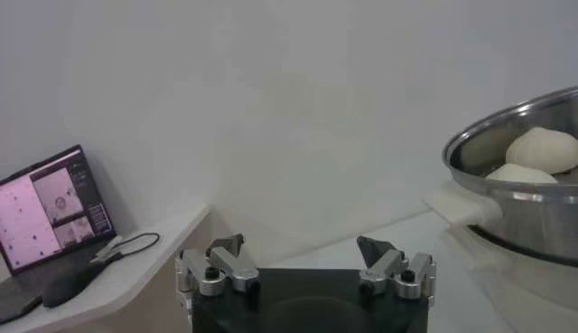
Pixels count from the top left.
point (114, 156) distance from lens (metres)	0.744
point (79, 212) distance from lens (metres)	0.736
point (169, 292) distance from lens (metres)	0.831
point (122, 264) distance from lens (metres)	0.543
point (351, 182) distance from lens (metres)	0.687
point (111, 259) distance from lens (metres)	0.588
